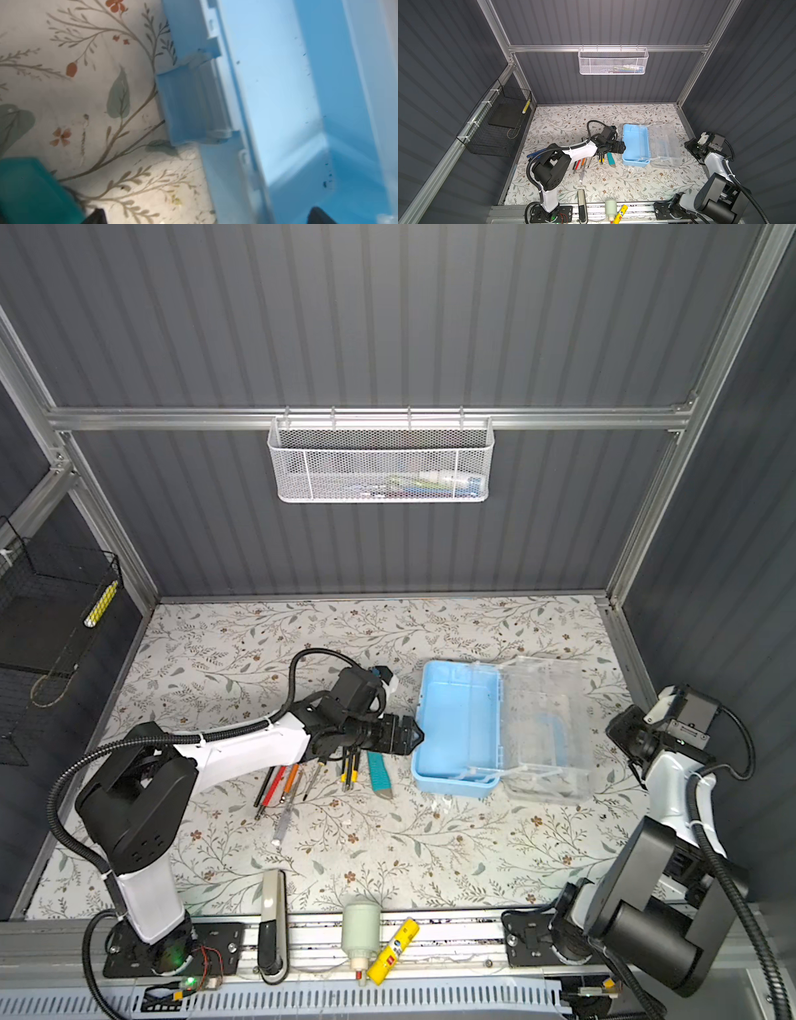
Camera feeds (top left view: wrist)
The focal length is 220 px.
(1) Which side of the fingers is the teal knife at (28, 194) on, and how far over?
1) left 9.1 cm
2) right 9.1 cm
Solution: 1) left 9.1 cm
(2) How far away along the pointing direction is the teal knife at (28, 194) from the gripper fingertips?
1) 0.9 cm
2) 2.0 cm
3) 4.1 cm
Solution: 2) 2.0 cm
